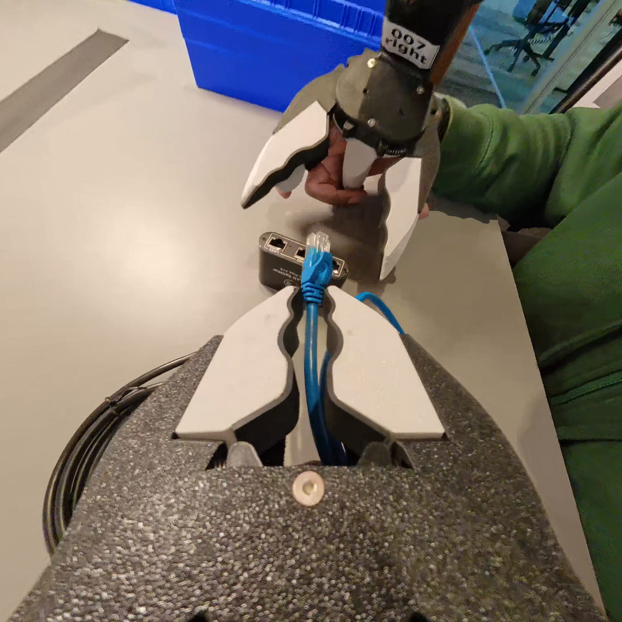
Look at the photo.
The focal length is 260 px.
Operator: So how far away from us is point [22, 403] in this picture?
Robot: 174 mm
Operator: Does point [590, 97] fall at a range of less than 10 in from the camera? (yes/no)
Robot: no
